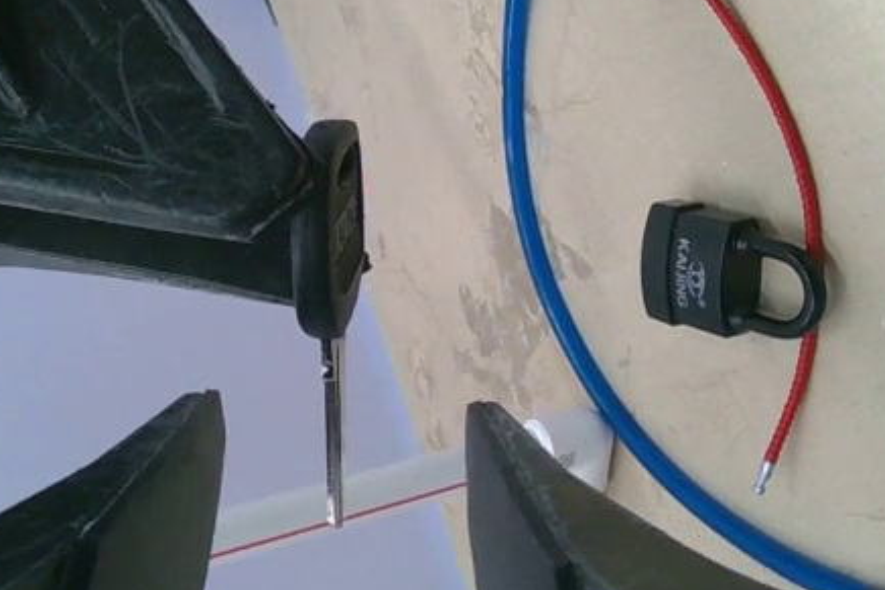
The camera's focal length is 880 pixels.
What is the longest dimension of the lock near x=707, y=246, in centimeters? About 8.5 centimeters.
